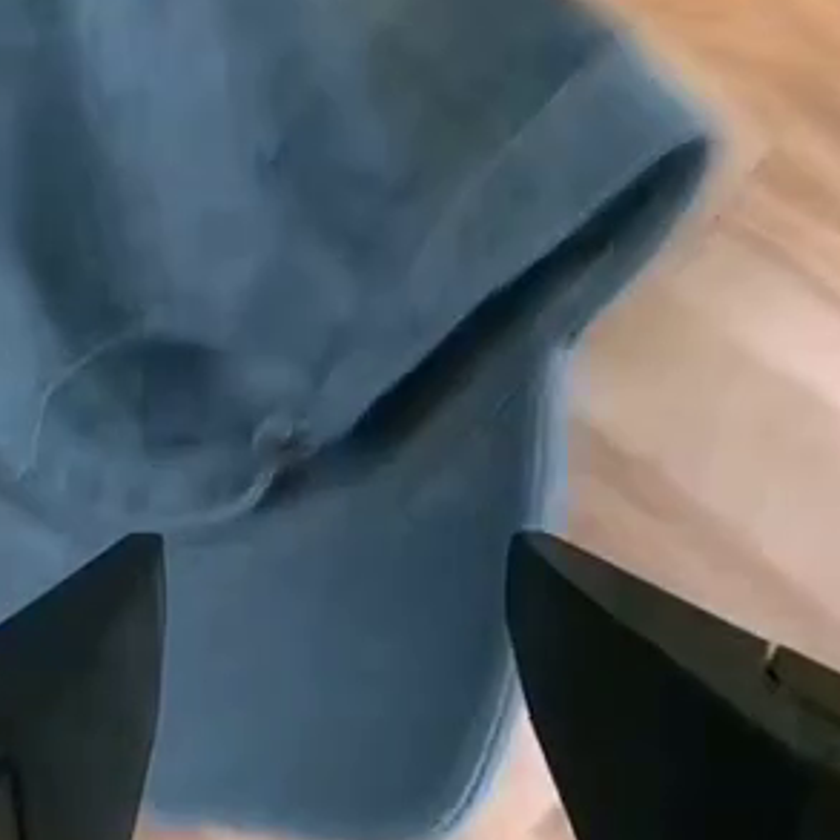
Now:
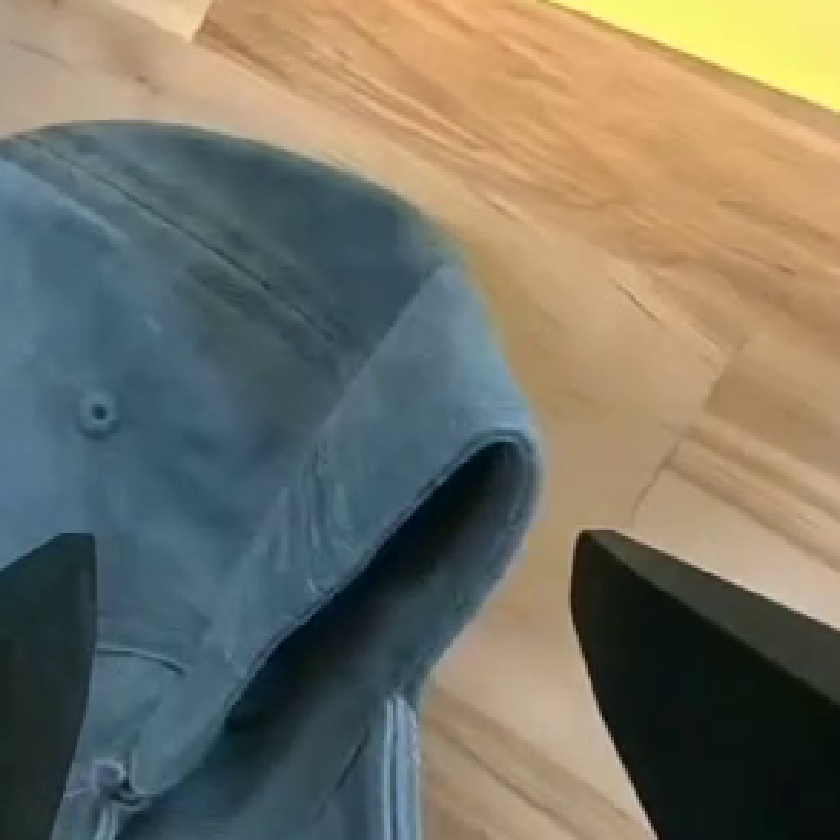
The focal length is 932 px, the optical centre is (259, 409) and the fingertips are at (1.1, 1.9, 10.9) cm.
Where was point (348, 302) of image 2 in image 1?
[506, 71]
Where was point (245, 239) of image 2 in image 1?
[420, 11]
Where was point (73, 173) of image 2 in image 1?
out of view
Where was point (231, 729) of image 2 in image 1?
[376, 408]
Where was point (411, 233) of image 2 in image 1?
[575, 19]
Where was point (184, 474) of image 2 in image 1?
[340, 204]
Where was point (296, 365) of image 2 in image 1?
[449, 122]
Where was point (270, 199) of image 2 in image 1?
out of view
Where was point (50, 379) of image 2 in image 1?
[233, 112]
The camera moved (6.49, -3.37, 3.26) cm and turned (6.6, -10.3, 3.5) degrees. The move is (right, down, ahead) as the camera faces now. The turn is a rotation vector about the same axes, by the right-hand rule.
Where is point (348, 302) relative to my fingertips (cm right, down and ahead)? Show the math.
Match in image 1: (506, 71)
Lens distortion: small
Without the rotation = (506, 71) rotated by (-6.6, 10.3, -3.5) degrees = (664, 151)
Parallax in x = 664 - 348 = 316 px
Pixels from centre = 664 - 259 = 405 px
Depth = (focal length * move right - pixels from centre * move ahead) / parallax = (932 * 6.49 - 405 * 3.26) / 316 = (6048.68 - 1320.3) / 316 = 4728.38 / 316 = 15.0 cm
Right of the camera = (x - centre x) * depth / focal length = (348 - 259) * 15.0 / 932 = 1.4 cm
Down from the camera = (y - centre y) * depth / focal length = (302 - 409) * 15.0 / 932 = -1.7 cm
Offset = (right, down, depth) - fingertips = (1.4, -1.7, 15.0) - (1.1, 1.9, 10.9) = (0.3, -3.6, 4.1) cm
Between the fingers? no
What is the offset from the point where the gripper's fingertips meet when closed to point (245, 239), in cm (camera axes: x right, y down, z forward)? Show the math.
Match in image 1: (420, 11)
Lens distortion: small
Without the rotation = (420, 11) rotated by (-6.6, 10.3, -3.5) degrees = (567, 104)
Parallax in x = 567 - 245 = 322 px
Pixels from centre = 567 - 259 = 308 px
Depth = (focal length * move right - pixels from centre * move ahead) / parallax = (932 * 6.49 - 308 * 3.26) / 322 = (6048.68 - 1004.08) / 322 = 5044.6 / 322 = 15.7 cm
Right of the camera = (x - centre x) * depth / focal length = (245 - 259) * 15.7 / 932 = -0.2 cm
Down from the camera = (y - centre y) * depth / focal length = (239 - 409) * 15.7 / 932 = -2.9 cm
Offset = (right, down, depth) - fingertips = (-0.2, -2.9, 15.7) - (1.1, 1.9, 10.9) = (-1.3, -4.8, 4.8) cm
Between the fingers? no
